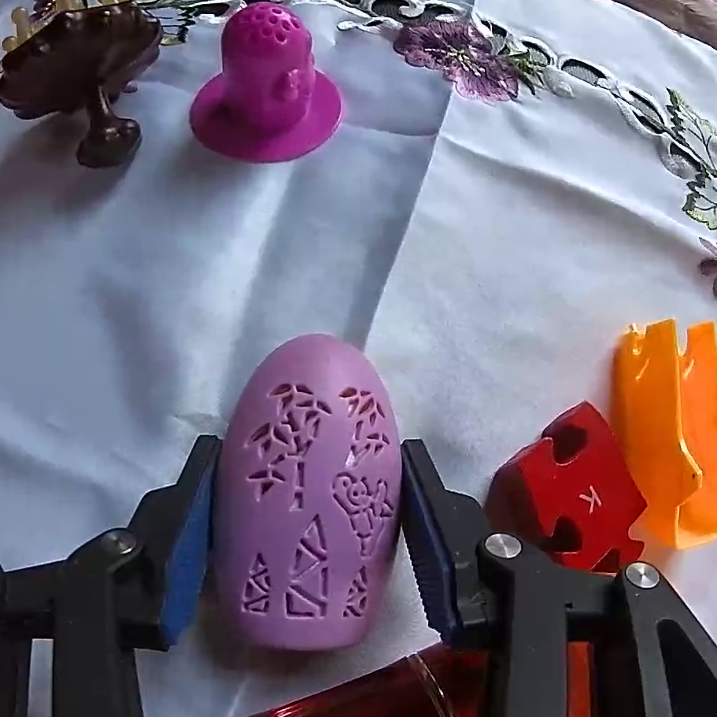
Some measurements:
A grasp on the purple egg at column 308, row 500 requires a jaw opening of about 4.1 centimeters.
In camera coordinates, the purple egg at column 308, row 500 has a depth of 9.4 centimeters.
